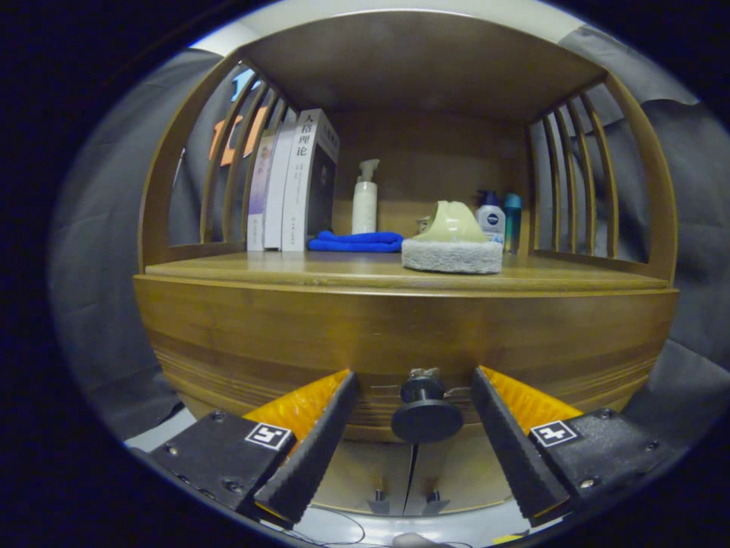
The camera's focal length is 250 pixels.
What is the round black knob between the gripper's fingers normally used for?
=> Pulling the drawer open
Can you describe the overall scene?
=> A two-fingered gripper with black and orange fingers is facing a wooden cabinet with a drawer and an open shelf above it. The shelf holds upright books, bottles, a folded blue cloth and a scrubbing brush or sponge with a pale yellow-green handle. Dark grey fabric hangs around the cabinet.
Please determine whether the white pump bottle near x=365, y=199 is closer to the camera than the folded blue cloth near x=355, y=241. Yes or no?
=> No
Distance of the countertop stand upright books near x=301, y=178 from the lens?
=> Approximately 32.6cm
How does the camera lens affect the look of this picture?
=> The wide fisheye-style lens bends straight edges into curves and leaves dark areas around the rounded view.
